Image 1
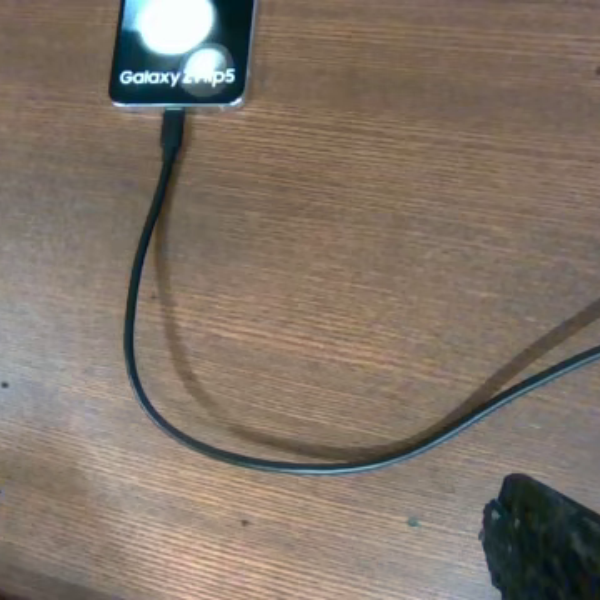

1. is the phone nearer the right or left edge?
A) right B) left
B) left
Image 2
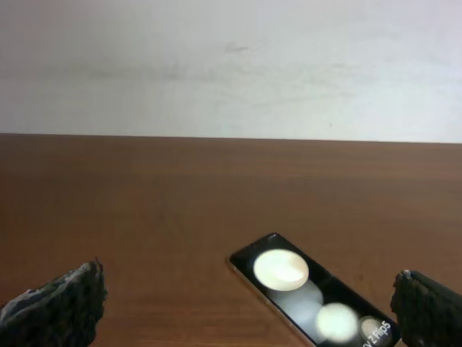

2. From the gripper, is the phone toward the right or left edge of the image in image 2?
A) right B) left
A) right
